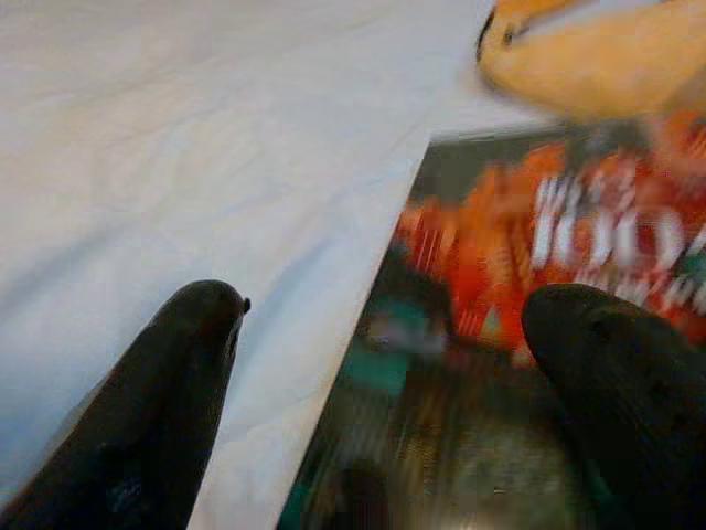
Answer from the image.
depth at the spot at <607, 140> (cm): 16.4
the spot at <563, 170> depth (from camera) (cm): 16.1
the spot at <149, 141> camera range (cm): 29.4
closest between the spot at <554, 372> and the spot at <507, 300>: spot at <554, 372>
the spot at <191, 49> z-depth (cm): 41.4
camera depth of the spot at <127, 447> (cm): 5.6
